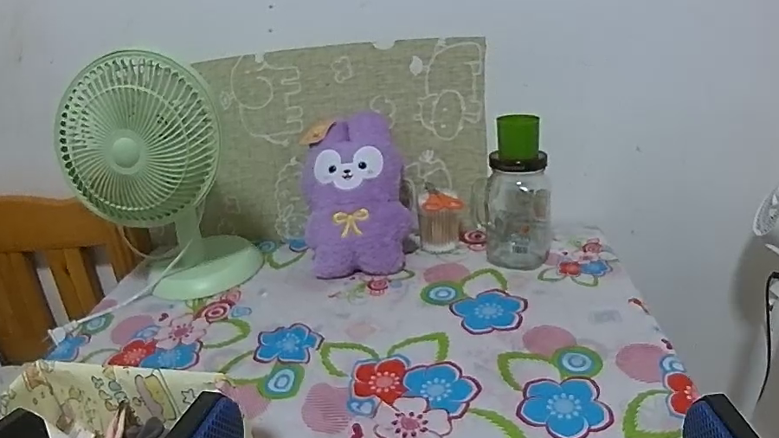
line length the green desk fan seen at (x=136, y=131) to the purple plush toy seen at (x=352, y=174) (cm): 28
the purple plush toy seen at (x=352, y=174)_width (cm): 12
